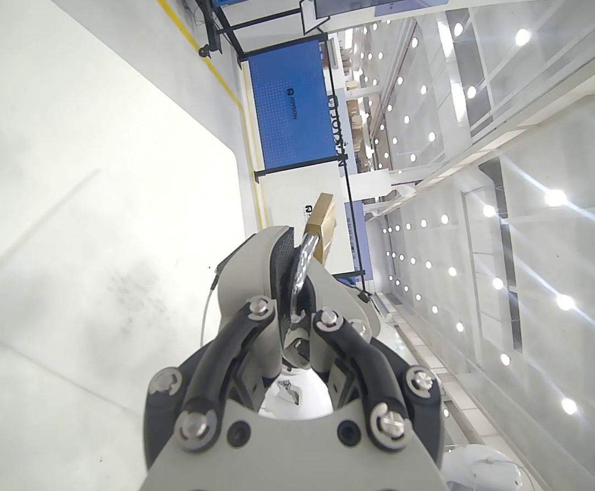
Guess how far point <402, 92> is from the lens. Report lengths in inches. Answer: I'd say 200.5 inches.
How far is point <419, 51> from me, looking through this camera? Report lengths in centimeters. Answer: Around 440.5 centimeters.
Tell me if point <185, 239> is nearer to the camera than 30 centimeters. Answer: nope
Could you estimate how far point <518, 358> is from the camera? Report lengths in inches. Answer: 157.5 inches or so.
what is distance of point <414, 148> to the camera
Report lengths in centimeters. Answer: It's 521.4 centimeters away.
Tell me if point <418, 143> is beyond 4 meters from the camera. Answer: yep
